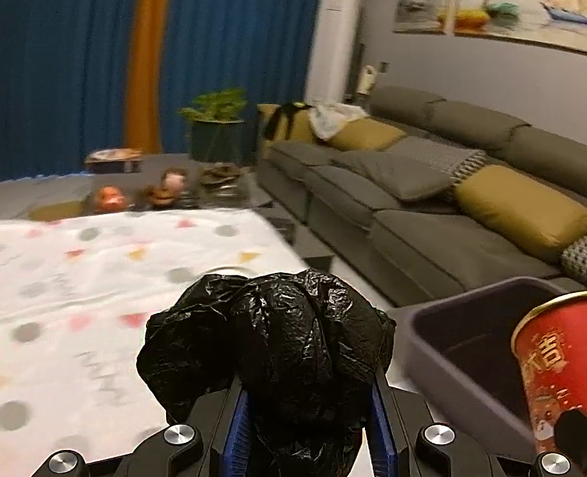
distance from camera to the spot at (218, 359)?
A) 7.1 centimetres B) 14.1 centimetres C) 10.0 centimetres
C
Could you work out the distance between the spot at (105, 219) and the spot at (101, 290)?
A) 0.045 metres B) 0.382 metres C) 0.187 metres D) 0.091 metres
C
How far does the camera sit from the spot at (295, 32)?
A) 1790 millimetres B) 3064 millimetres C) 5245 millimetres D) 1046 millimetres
B
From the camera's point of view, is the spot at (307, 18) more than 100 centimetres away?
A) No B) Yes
B
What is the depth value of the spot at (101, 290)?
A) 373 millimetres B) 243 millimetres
A
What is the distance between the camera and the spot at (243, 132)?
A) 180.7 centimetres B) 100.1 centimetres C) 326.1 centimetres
C
